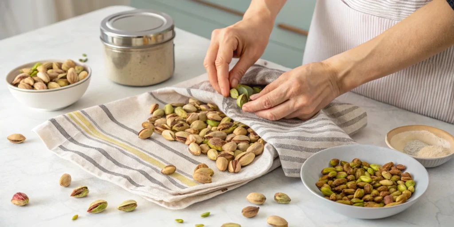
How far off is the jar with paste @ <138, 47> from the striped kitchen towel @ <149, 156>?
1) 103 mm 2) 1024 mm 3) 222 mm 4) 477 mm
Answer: 3
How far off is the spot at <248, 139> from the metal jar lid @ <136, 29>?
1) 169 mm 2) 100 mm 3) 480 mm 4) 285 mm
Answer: 4
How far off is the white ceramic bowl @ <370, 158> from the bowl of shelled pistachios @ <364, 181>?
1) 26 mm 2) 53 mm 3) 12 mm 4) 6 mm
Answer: 2
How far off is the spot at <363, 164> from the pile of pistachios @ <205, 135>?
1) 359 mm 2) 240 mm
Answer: 2
